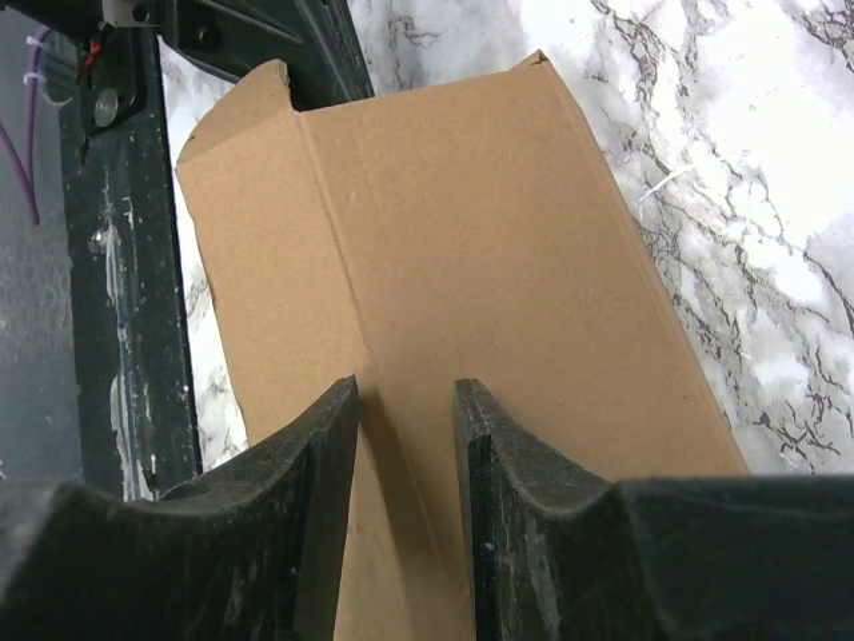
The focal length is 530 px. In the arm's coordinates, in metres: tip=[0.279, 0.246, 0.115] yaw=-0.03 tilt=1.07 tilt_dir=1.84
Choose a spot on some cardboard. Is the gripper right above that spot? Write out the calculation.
Cardboard: pixel (416, 241)
Spot straight below the gripper: (412, 387)
Error right in the picture ≈ -0.002 m
Error up in the picture ≈ 0.046 m
Picture right, in the arm's axes = (cos(yaw), sin(yaw)) = (cos(-0.03), sin(-0.03)) = (1.000, -0.030)
Picture up, in the arm's axes = (-sin(yaw), cos(yaw)) = (0.030, 1.000)
Move = error right × picture right + error up × picture up = -0.002 × (1.000, -0.030) + 0.046 × (0.030, 1.000) = (-0.001, 0.046) m
New position = tip + move = (0.279, 0.246) + (-0.001, 0.046) = (0.278, 0.292) m
Length of the move = √((-0.001)² + 0.046²) = 0.046 m
Lined up (within 0.02 m)? 0.046 ≥ 0.02, so no
